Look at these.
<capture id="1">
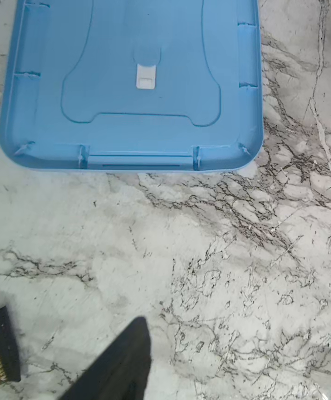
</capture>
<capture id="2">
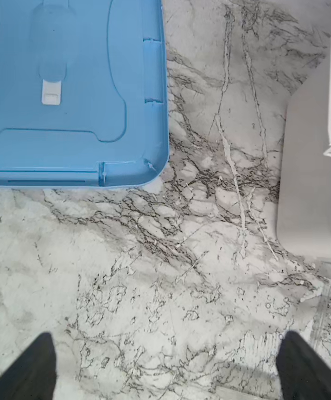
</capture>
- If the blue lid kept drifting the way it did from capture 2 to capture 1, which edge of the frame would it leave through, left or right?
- right
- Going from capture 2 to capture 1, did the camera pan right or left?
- left
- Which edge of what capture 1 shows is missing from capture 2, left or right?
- left
